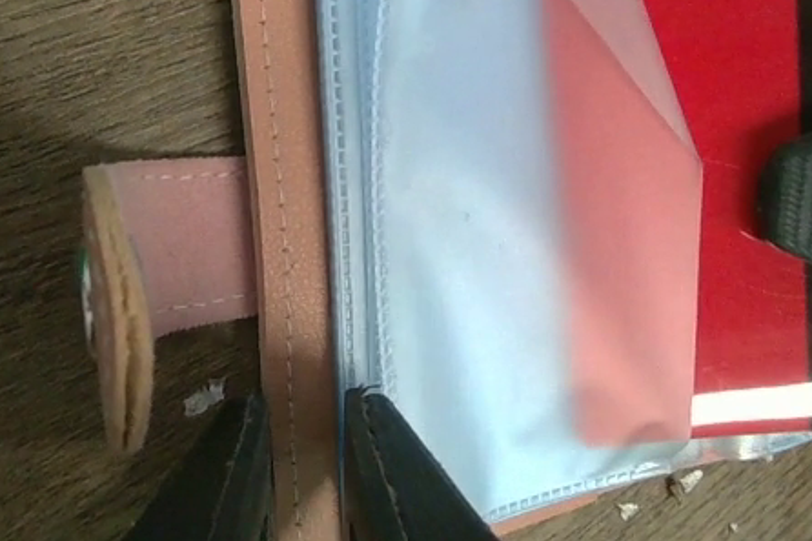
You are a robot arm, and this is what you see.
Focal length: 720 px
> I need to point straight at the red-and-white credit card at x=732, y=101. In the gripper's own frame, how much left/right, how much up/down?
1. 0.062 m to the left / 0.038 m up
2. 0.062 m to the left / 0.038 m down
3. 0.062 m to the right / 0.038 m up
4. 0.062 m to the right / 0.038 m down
3.
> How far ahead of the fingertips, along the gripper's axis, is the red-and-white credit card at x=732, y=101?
0.027 m
